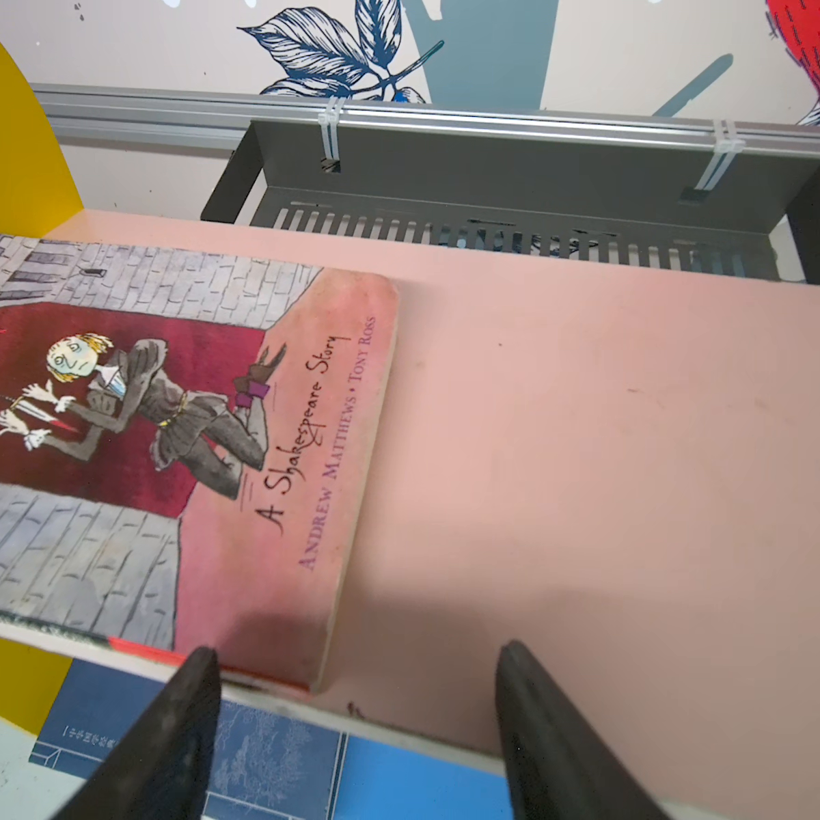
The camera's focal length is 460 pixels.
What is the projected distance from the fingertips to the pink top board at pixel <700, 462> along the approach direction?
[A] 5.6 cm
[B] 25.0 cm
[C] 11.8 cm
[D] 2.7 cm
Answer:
A
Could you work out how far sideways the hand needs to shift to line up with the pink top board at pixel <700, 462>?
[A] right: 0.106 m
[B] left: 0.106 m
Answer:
A
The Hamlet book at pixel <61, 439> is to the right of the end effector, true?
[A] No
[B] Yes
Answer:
A
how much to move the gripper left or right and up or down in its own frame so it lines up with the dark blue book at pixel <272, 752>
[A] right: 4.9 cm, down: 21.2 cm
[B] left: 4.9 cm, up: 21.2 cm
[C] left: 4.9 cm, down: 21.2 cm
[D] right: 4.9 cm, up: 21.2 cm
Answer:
C
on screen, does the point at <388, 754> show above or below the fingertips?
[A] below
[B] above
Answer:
A
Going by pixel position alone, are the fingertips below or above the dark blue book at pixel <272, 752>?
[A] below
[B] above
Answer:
B
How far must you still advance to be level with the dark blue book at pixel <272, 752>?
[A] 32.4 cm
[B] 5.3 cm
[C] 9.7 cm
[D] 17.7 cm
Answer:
C
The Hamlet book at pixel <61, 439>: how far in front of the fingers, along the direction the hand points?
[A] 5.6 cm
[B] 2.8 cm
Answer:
A
